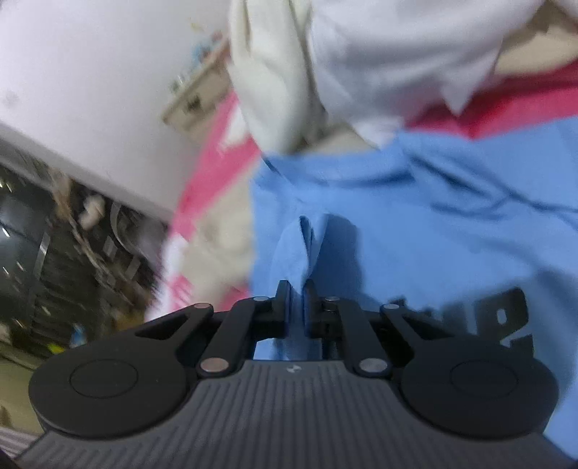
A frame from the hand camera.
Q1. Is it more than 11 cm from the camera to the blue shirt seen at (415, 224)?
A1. Yes

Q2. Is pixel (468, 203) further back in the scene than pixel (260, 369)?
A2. Yes

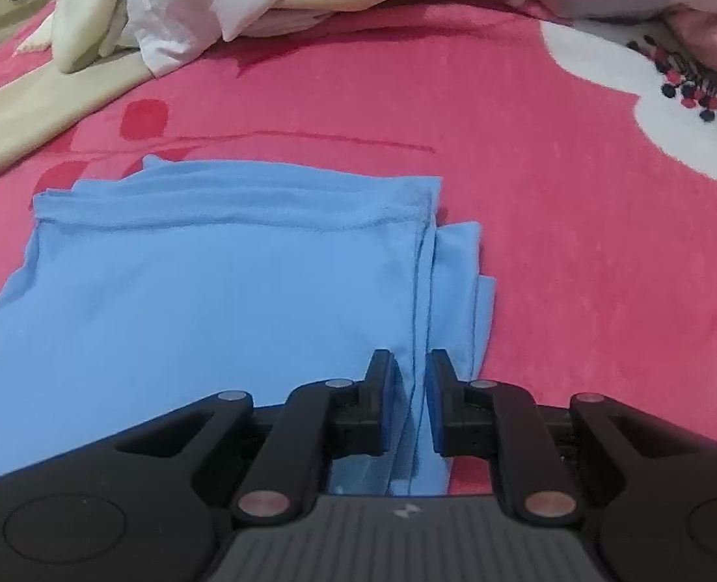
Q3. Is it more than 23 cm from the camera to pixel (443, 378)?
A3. No

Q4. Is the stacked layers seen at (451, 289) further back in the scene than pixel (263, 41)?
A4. No

